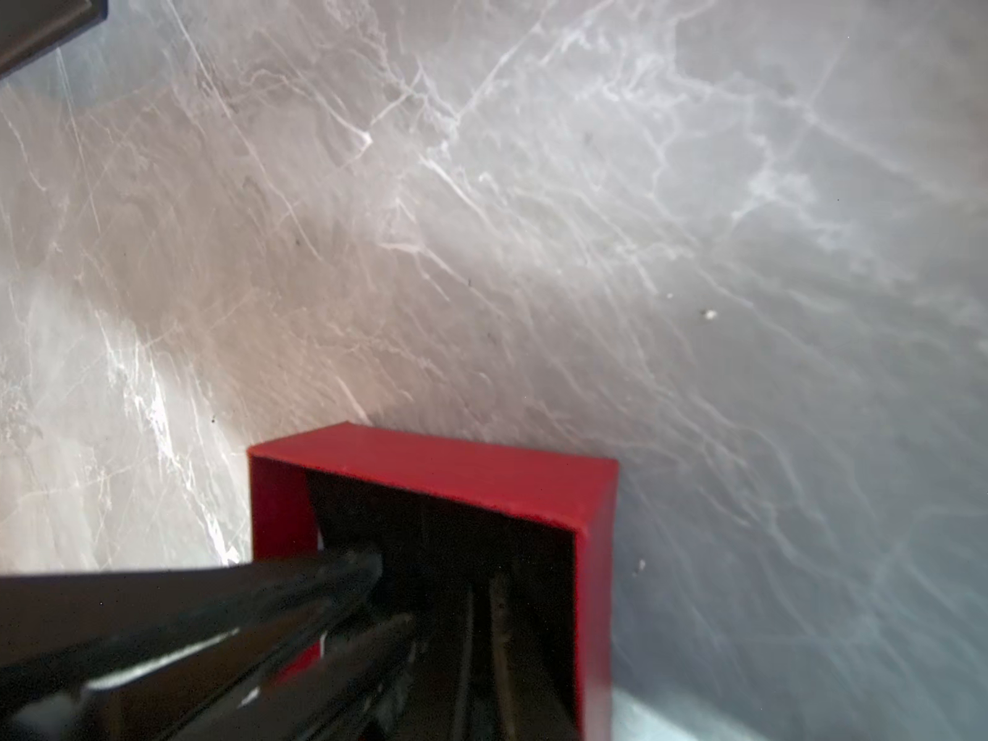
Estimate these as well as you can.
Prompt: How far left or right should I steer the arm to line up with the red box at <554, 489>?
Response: Right by 13 millimeters.

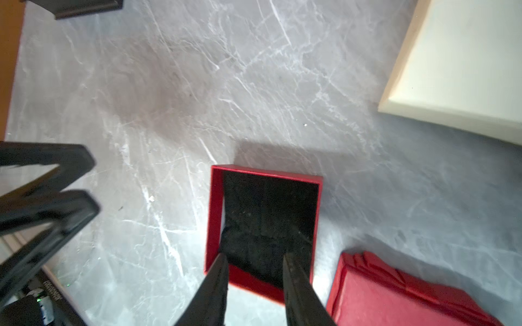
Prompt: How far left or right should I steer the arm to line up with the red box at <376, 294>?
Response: Right by 73 millimeters.

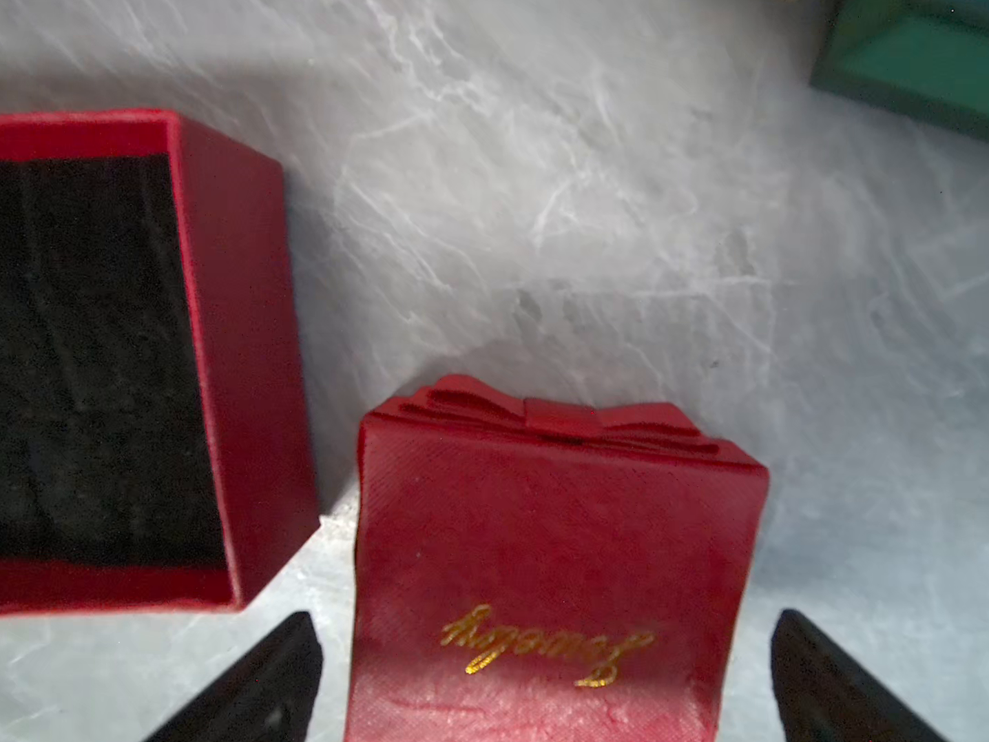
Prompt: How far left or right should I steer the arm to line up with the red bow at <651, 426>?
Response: Right by 22 millimeters.

